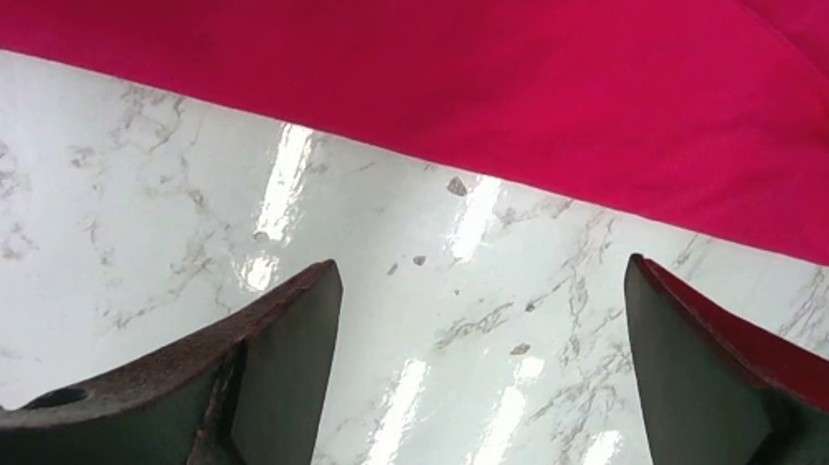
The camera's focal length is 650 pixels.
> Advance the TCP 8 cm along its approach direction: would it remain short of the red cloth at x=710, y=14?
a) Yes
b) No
a
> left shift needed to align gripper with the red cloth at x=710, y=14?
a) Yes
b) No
b
